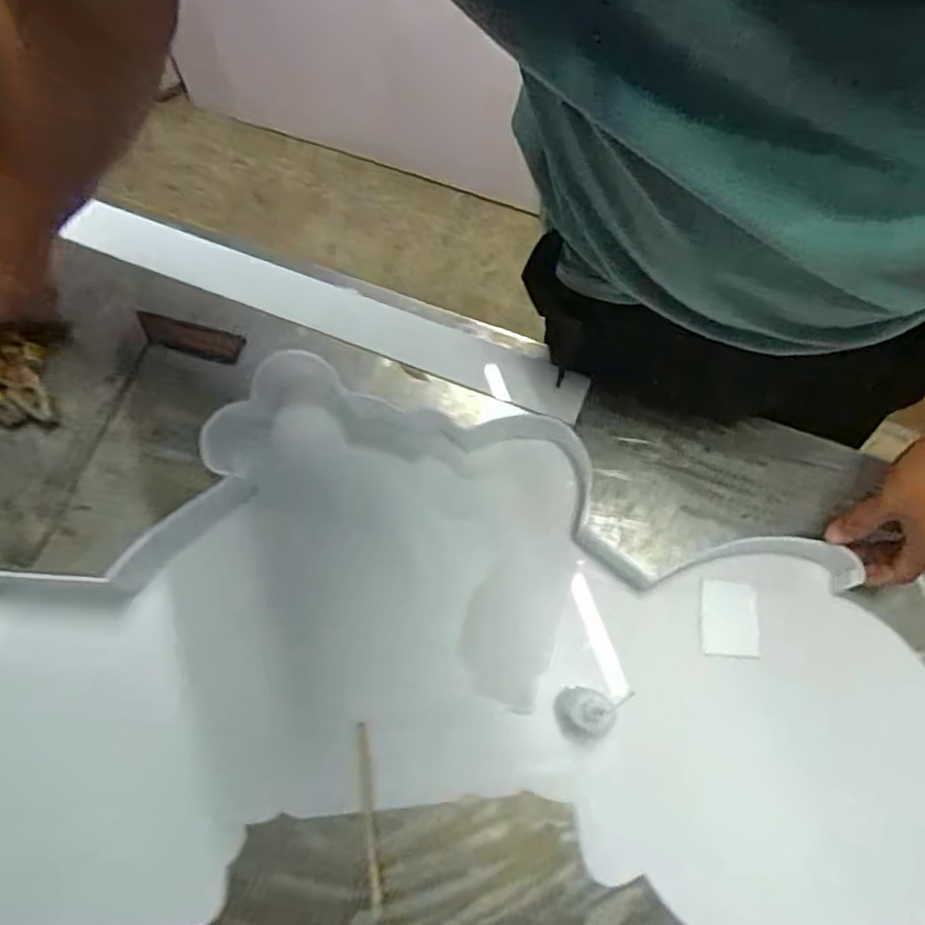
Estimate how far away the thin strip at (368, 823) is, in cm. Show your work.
Opposite edges: (361, 722), (377, 922)
Real span: about 15.3 cm
Span in pixels = sqrt((377 - 361)^2 + (922 - 722)^2) = 201 px
Focal length: about 650 px
Depth = focal length * real span / span in pixels = 650 * 15.3 / 201 = 49.5 cm
